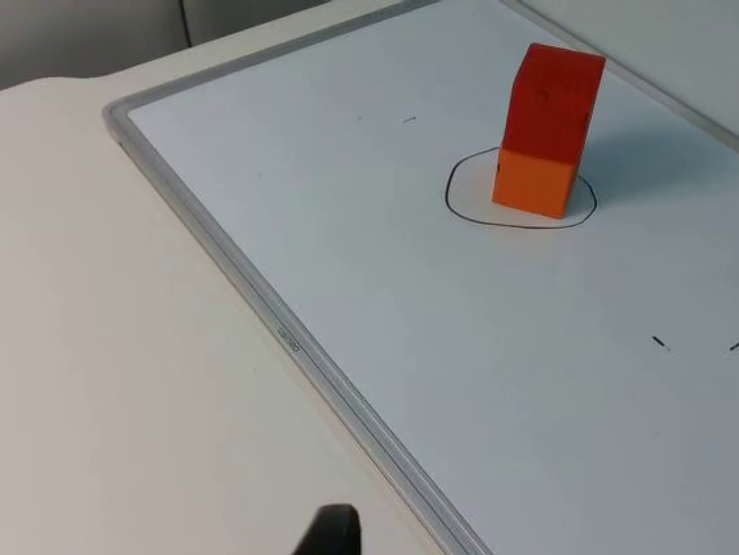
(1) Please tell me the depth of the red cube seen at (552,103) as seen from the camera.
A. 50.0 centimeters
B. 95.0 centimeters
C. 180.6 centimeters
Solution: A
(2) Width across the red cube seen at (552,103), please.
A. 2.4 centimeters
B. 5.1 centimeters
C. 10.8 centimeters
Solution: B
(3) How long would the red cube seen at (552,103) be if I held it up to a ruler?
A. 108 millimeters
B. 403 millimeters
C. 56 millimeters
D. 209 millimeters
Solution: A
